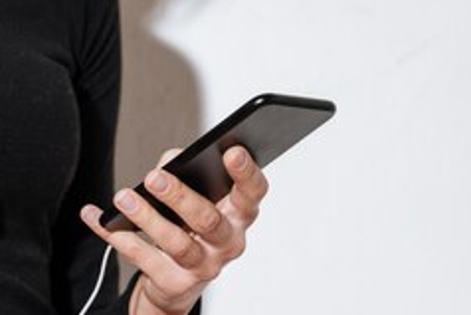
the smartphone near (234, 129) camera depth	1.146 m
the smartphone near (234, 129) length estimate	0.163 m
